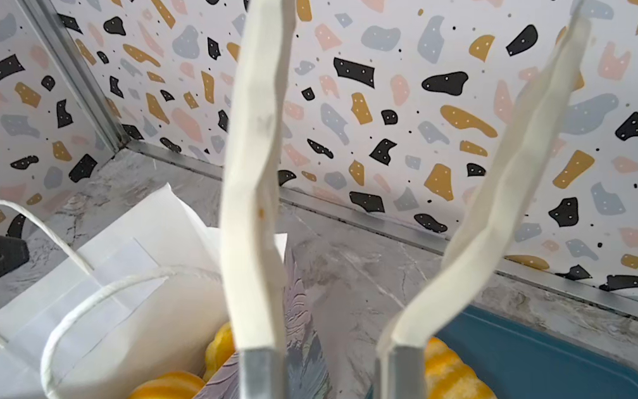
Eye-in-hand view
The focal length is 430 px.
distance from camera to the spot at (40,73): 75.4 cm.
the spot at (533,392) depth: 41.9 cm.
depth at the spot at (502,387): 42.7 cm.
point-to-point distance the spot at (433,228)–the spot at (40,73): 67.9 cm.
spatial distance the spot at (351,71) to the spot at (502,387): 37.5 cm.
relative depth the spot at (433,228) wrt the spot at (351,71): 9.0 cm.
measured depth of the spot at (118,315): 30.8 cm.
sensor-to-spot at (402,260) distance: 56.9 cm.
